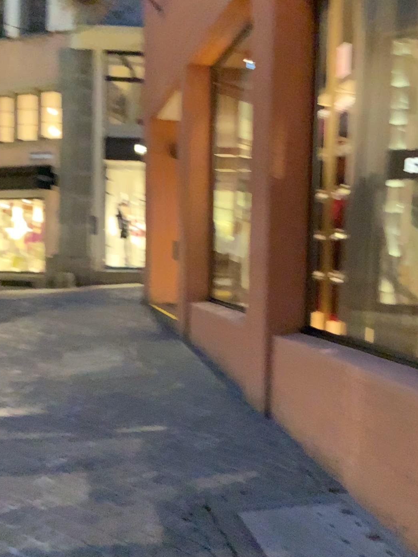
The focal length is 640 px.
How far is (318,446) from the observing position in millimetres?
3587

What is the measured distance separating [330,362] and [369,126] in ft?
4.98

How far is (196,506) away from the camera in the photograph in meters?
3.01

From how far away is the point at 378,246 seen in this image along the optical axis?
3803 mm

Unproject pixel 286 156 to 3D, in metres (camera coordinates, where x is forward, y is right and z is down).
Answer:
(4.40, 0.53, -0.83)

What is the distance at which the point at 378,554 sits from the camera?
8.35 feet

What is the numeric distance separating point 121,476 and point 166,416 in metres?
1.03

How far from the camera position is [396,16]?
12.0 ft

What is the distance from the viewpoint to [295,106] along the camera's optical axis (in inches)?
172

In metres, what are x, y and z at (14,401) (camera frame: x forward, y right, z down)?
(4.88, -1.50, 0.95)

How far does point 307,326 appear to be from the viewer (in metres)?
4.31

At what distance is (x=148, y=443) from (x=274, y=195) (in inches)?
73.4

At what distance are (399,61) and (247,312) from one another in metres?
1.99

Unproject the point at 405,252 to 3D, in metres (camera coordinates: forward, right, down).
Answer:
(3.70, 1.14, -0.15)

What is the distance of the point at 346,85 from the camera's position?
438 centimetres

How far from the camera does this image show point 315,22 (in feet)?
14.1

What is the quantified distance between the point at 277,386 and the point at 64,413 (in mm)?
1521

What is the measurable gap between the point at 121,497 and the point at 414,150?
241 cm
